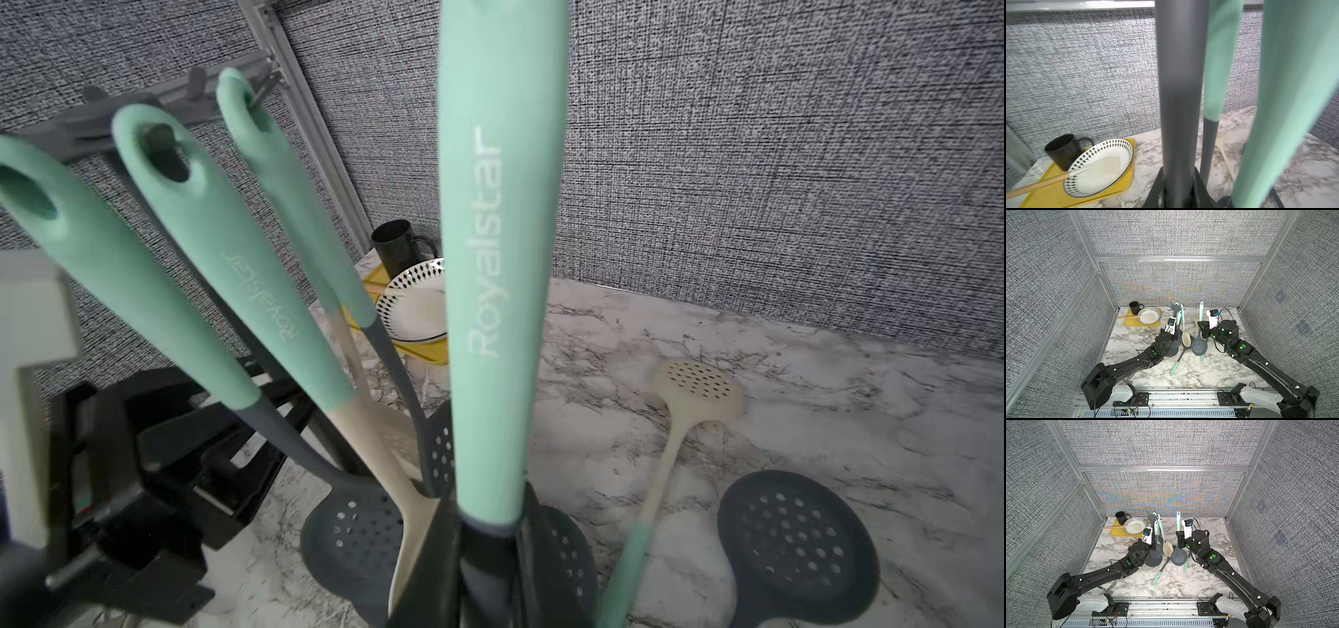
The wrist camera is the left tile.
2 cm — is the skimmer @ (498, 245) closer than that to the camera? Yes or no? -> No.
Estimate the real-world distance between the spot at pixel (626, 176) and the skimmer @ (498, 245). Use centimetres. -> Approximately 52.5 cm.
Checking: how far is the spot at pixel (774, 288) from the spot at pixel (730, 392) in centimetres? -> They're about 17.0 cm apart.
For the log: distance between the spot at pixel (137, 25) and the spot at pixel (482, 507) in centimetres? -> My estimate is 80.1 cm.
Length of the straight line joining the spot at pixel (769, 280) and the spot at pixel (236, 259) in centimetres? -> I get 60.1 cm.
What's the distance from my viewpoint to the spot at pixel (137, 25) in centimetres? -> Depth: 51.3 cm.
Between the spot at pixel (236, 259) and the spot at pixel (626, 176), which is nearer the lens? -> The spot at pixel (236, 259) sits closer.
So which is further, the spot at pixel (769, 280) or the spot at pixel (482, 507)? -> The spot at pixel (769, 280).
